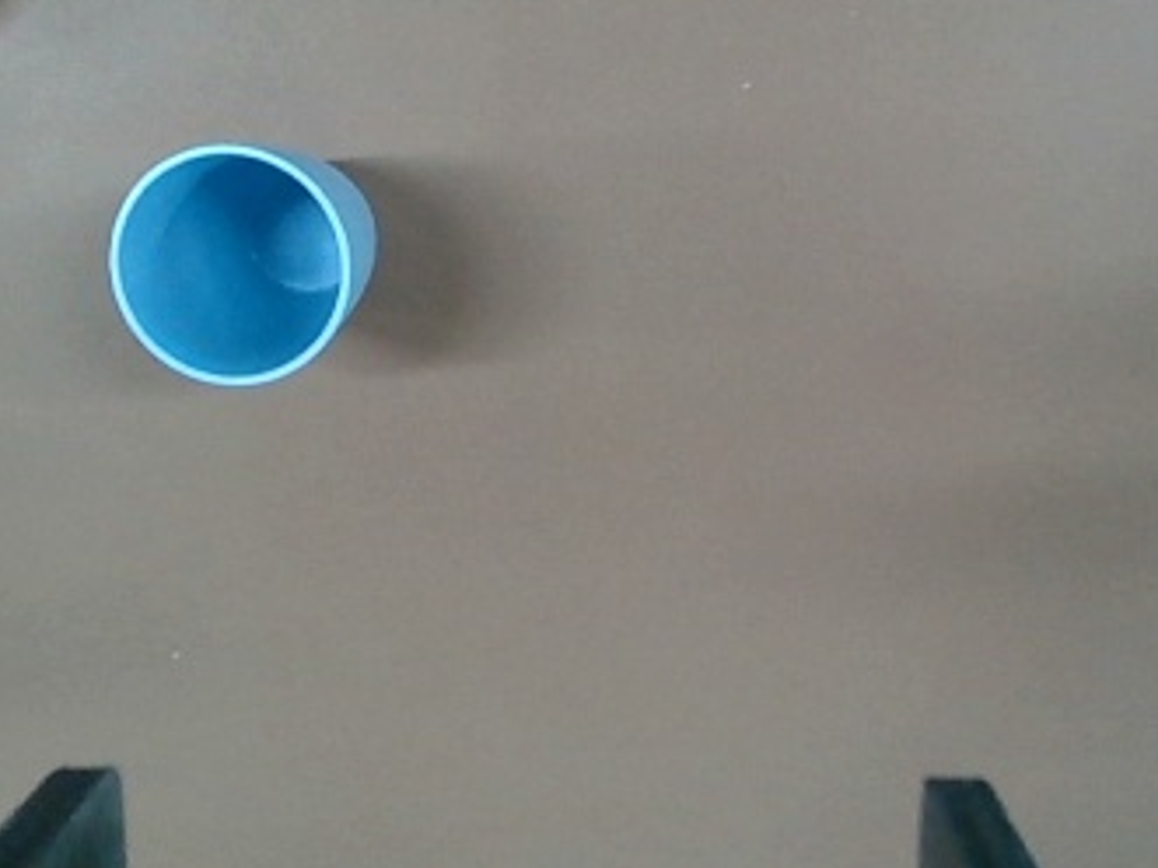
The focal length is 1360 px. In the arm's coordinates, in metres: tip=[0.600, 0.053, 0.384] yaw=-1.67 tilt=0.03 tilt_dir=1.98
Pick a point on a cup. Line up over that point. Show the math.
Cup: pixel (239, 243)
Going straight down, the gripper lands at: (615, 338)
Gap right in the image ~ -0.146 m
Gap up in the image ~ 0.042 m
Image right, in the arm's axes = (cos(yaw), sin(yaw)) = (cos(-1.67), sin(-1.67)) = (-0.099, -0.995)
Image up, in the arm's axes = (-sin(yaw), cos(yaw)) = (0.995, -0.099)
Move = gap right * image right + gap up * image up = -0.146 * (-0.099, -0.995) + 0.042 * (0.995, -0.099) = (0.056, 0.141) m
New position = tip + move = (0.600, 0.053) + (0.056, 0.141) = (0.656, 0.194) m
Distance to move = sqrt(0.056**2 + 0.141**2) = 0.152 m
Lined up before the move (within 0.02 m)? 0.152 >= 0.02, so no
